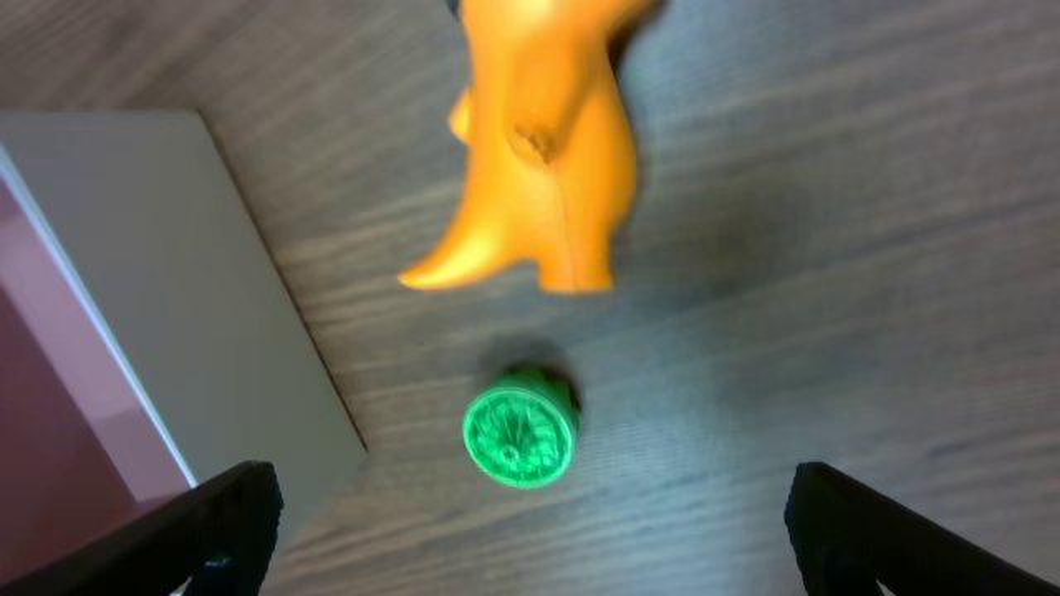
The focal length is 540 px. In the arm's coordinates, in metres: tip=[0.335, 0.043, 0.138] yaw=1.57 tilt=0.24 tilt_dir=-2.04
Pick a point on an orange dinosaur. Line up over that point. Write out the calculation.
Orange dinosaur: at (539, 121)
Going straight down, the gripper lands at: (599, 272)
Gap right in the image ≈ -0.011 m
Gap up in the image ≈ 0.062 m
Image right, in the arm's axes = (cos(yaw), sin(yaw)) = (cos(1.57), sin(1.57)) = (0.001, 1.000)
Image up, in the arm's axes = (-sin(yaw), cos(yaw)) = (-1.000, 0.001)
Move = gap right × image right + gap up × image up = -0.011 × (0.001, 1.000) + 0.062 × (-1.000, 0.001) = (-0.062, -0.011) m
Target = tip + move = (0.335, 0.043) + (-0.062, -0.011) = (0.273, 0.032) m
Length of the move = √((-0.062)² + (-0.011)²) = 0.063 m
Lined up already (within 0.02 m)? 0.063 ≥ 0.02, so no
